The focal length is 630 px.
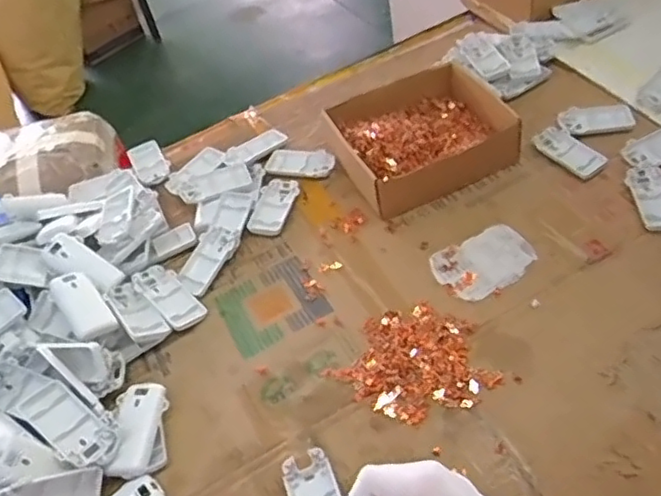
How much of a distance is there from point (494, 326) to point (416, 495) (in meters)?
0.260

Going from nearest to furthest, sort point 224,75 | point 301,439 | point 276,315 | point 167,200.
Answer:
point 301,439
point 276,315
point 167,200
point 224,75

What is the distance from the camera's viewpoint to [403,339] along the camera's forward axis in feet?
2.169

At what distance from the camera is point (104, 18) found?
2.174 meters

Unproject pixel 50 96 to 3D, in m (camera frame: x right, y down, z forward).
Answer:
(-0.903, -0.490, 2.087)

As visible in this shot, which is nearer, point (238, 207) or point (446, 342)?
point (446, 342)

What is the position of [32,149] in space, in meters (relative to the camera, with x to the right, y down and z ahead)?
(-0.602, -0.199, 1.309)

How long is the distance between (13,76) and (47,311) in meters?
1.604

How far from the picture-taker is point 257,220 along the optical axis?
80.6 centimetres

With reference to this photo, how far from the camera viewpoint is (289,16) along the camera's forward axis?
235.7cm

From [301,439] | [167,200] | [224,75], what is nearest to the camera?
[301,439]

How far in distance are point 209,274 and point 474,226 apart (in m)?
0.323

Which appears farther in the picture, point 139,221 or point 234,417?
point 139,221

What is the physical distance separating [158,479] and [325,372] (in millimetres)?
189

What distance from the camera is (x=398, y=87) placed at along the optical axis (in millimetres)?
871

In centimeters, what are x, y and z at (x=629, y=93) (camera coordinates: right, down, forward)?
(41.4, -21.4, 85.5)

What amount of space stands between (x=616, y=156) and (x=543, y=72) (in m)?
0.186

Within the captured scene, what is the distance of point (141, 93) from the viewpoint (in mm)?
2290

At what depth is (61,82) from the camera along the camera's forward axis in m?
2.098

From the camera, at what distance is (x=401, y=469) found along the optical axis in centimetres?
45.8

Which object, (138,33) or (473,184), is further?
(138,33)

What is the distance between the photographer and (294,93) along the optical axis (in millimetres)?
981

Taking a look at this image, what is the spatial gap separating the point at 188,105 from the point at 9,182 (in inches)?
38.46
